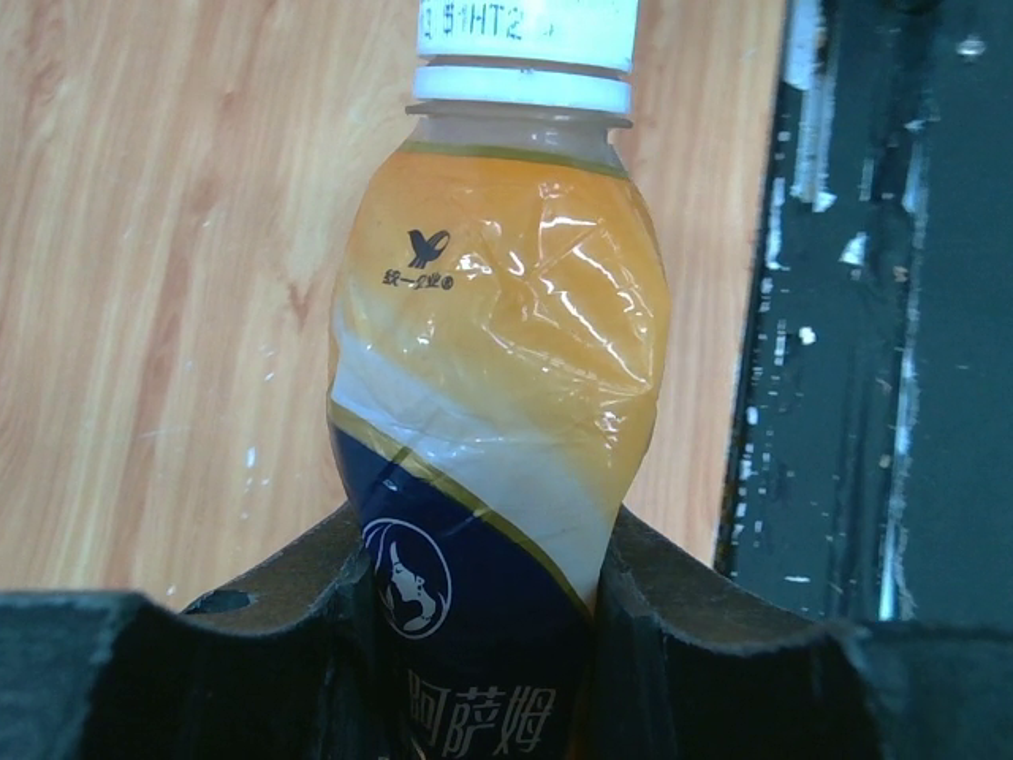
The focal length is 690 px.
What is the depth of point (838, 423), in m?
0.294
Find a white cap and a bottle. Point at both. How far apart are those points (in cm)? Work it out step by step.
White cap: at (573, 32), depth: about 8.1 cm
Bottle: at (499, 320), depth: about 7.7 cm
Difference in the image plane: about 3.6 cm
Depth difference = 8.1 - 7.7 = 0.4 cm
Distance = sqrt(difference in the image plane^2 + depth difference^2) = sqrt(3.6^2 + 0.4^2) = 3.6 cm
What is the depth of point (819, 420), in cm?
29.5
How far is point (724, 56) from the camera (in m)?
0.318
